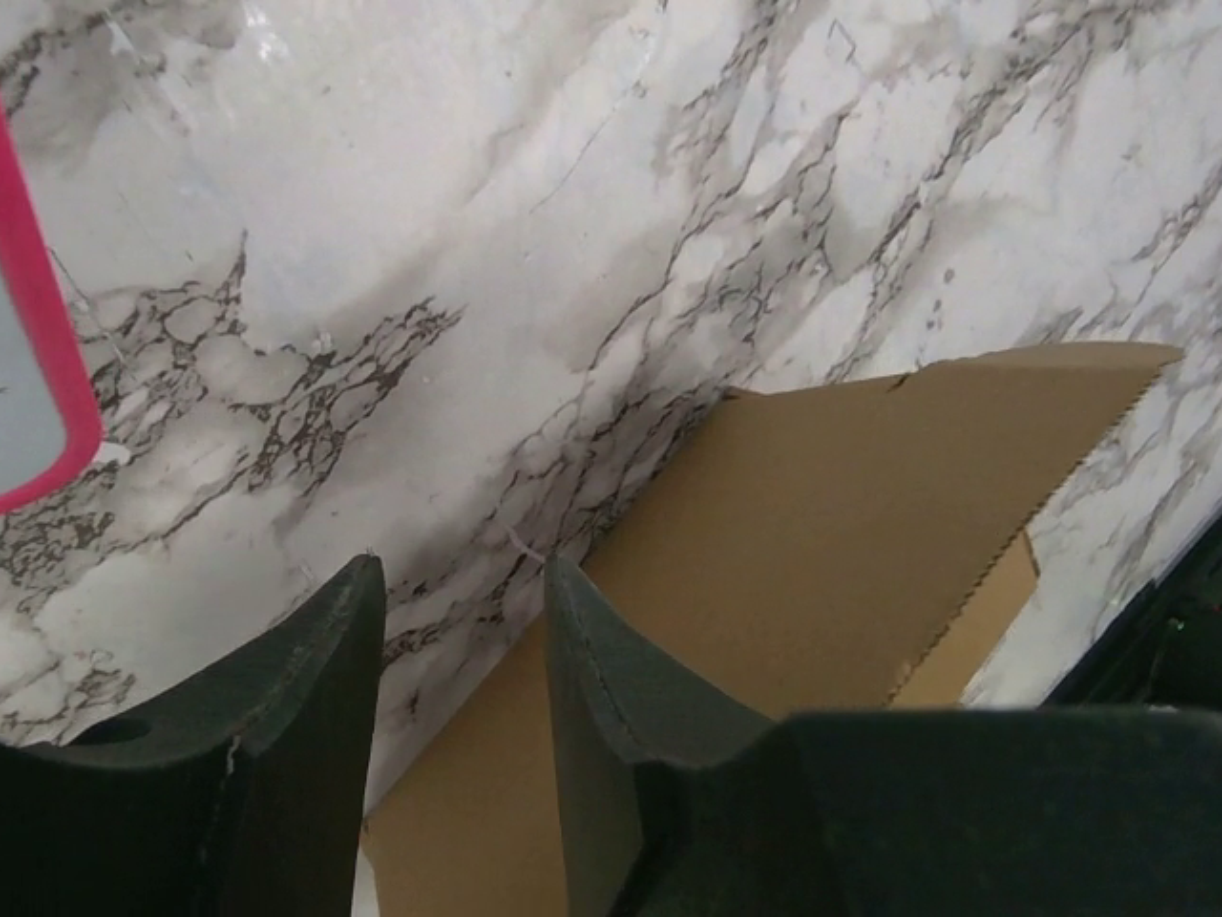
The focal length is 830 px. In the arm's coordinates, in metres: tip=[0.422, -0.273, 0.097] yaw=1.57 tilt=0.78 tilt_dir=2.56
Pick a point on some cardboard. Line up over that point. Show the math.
Cardboard: at (806, 562)
Going straight down, the gripper lands at: (331, 481)
Gap right in the image ≈ 0.075 m
Gap up in the image ≈ -0.008 m
Image right, in the arm's axes = (cos(yaw), sin(yaw)) = (cos(1.57), sin(1.57)) = (0.001, 1.000)
Image up, in the arm's axes = (-sin(yaw), cos(yaw)) = (-1.000, 0.001)
Move = gap right × image right + gap up × image up = 0.075 × (0.001, 1.000) + (-0.008) × (-1.000, 0.001) = (0.008, 0.075) m
New position = tip + move = (0.422, -0.273) + (0.008, 0.075) = (0.430, -0.198) m
Distance to move = √(0.008² + 0.075²) = 0.075 m
Already lined up (within 0.02 m)? 0.075 ≥ 0.02, so no
